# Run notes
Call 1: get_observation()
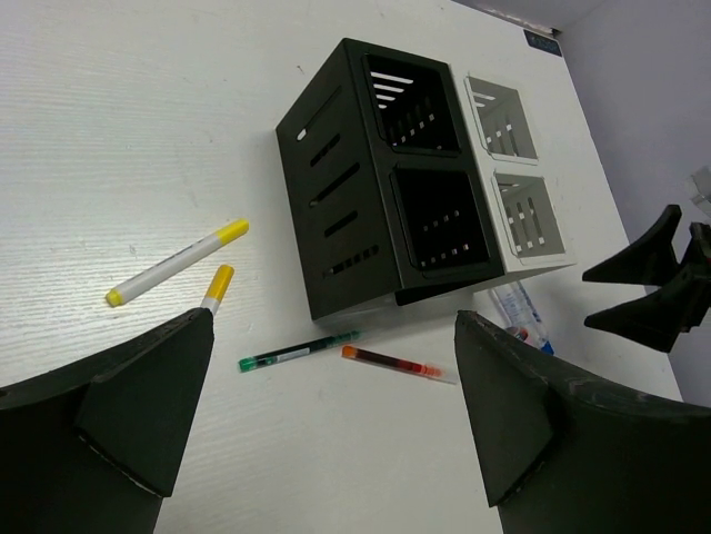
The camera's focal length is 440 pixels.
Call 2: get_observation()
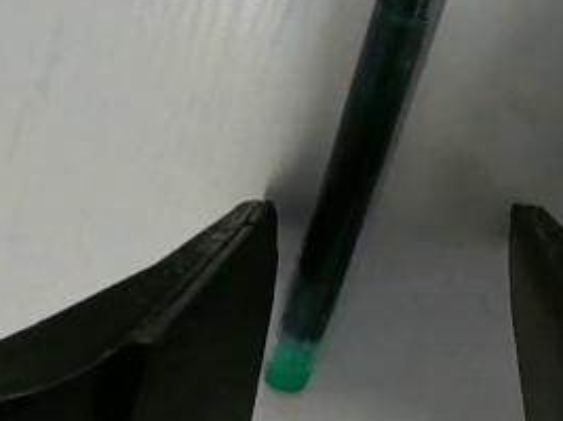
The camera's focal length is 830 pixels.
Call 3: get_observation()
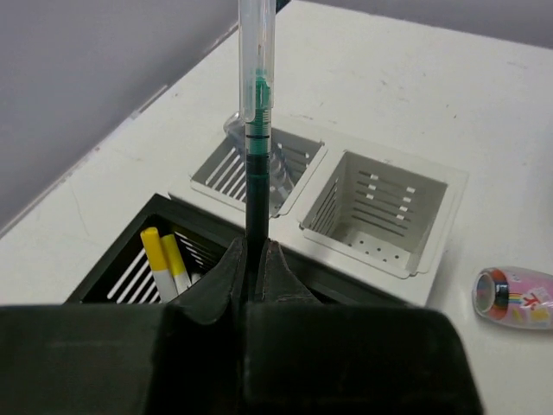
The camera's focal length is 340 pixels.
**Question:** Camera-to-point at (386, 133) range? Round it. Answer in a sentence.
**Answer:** The z-distance from the camera to the point at (386, 133) is 43 centimeters.

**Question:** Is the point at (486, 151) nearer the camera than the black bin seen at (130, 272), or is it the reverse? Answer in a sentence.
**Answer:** Comparing the point at (486, 151) with the black bin seen at (130, 272), the nearer to the camera is the black bin seen at (130, 272).

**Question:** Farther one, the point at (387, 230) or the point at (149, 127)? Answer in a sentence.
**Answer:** Of the two, the point at (387, 230) and the point at (149, 127), the farther is the point at (149, 127).

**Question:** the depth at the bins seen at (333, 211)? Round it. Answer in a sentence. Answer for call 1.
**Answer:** Relative to the camera, the bins seen at (333, 211) sit at a depth of 34 centimeters.

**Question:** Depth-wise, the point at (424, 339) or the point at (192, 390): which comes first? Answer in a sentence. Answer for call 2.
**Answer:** Looking at the point at (424, 339) and the point at (192, 390), the camera sits closer to the point at (192, 390).

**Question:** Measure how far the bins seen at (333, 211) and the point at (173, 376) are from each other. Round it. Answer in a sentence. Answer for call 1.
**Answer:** The Euclidean distance from the bins seen at (333, 211) to the point at (173, 376) measures 24 centimeters.

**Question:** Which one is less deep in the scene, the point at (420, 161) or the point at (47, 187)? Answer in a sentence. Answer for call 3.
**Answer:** For the point at (420, 161) versus the point at (47, 187), closer to the camera is the point at (420, 161).

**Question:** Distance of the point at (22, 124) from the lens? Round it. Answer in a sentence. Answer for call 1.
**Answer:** The point at (22, 124) appears at a camera distance of 31 centimeters.

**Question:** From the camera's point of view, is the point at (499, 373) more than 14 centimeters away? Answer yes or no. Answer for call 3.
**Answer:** yes

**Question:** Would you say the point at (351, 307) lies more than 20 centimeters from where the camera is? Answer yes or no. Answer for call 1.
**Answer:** yes

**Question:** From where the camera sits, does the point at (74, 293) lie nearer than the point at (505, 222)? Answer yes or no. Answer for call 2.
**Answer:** no

